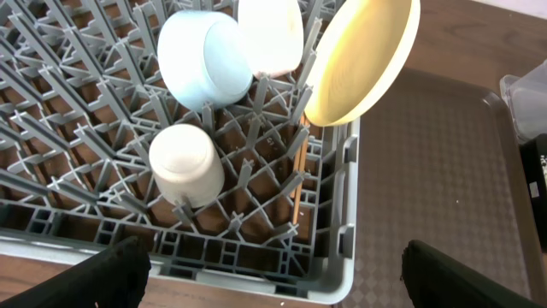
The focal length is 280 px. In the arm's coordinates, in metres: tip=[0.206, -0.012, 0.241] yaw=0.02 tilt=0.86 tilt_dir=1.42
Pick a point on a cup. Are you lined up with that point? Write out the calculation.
Cup: pixel (202, 56)
Going straight down, the gripper lands at: (233, 261)
Gap right in the image ≈ -0.050 m
Gap up in the image ≈ 0.189 m
Image right, in the arm's axes = (cos(yaw), sin(yaw)) = (cos(0.02), sin(0.02)) = (1.000, 0.020)
Image up, in the arm's axes = (-sin(yaw), cos(yaw)) = (-0.020, 1.000)
Move = gap right × image right + gap up × image up = -0.050 × (1.000, 0.020) + 0.189 × (-0.020, 1.000) = (-0.054, 0.188) m
Goal = tip + move = (0.206, -0.012) + (-0.054, 0.188) = (0.152, 0.176) m
Length of the move = √((-0.054)² + 0.188²) = 0.196 m
Lined up (within 0.02 m)? 0.196 ≥ 0.02, so no
